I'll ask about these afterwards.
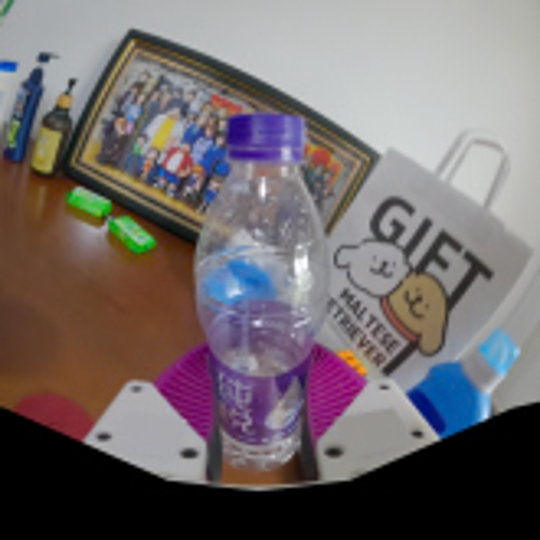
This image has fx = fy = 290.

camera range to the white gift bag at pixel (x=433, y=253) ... 36 cm
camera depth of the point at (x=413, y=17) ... 43 cm
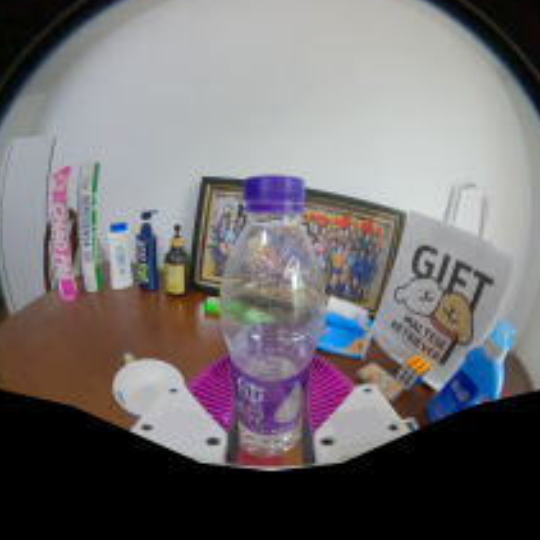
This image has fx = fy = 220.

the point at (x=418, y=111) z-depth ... 49 cm
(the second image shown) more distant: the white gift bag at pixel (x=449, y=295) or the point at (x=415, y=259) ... the point at (x=415, y=259)
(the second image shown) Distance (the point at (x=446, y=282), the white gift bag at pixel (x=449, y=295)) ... 3 cm
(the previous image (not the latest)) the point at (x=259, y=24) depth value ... 44 cm
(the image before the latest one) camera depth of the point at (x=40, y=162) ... 39 cm
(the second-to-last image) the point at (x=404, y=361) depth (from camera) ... 38 cm
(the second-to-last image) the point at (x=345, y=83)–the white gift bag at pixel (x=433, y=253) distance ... 43 cm
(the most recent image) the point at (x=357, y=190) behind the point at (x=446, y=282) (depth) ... 26 cm
